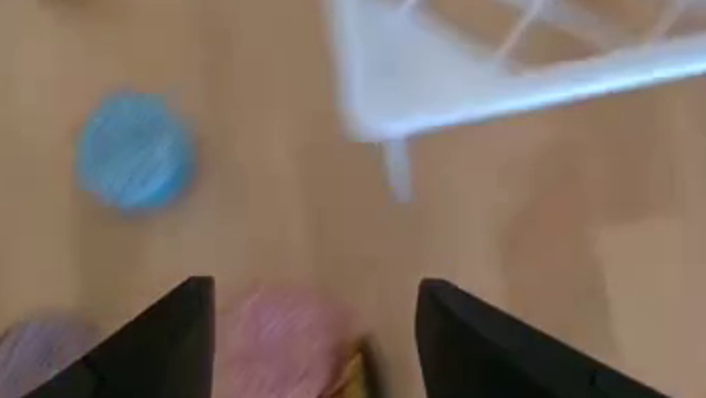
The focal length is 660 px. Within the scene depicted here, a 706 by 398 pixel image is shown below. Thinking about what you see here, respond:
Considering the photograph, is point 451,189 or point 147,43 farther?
point 147,43

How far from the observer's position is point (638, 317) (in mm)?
337

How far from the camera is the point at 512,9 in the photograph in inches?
14.87

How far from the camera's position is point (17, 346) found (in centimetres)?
33.0

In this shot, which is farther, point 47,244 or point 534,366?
point 47,244

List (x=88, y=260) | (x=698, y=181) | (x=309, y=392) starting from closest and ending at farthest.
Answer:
(x=309, y=392)
(x=698, y=181)
(x=88, y=260)

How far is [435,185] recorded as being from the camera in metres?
0.361

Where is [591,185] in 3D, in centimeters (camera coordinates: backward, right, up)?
(-35.2, 11.9, 0.7)

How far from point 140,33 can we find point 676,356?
34.4 centimetres

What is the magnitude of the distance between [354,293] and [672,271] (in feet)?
0.504

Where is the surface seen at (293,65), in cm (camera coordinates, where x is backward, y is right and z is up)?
(-38.6, -3.6, 7.8)

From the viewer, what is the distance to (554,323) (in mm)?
340

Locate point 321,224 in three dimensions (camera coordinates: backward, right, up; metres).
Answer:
(-0.364, -0.019, -0.014)

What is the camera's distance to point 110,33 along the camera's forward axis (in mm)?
407

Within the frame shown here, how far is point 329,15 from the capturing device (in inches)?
15.37

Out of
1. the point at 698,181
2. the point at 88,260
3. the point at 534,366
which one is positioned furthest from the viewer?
the point at 88,260

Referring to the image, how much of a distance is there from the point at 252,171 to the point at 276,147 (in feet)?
0.065

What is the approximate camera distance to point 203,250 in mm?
368

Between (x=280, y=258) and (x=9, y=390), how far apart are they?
0.161 metres

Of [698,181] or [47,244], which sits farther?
[47,244]

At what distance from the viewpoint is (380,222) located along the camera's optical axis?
1.183 ft

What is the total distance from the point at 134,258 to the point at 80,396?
326mm
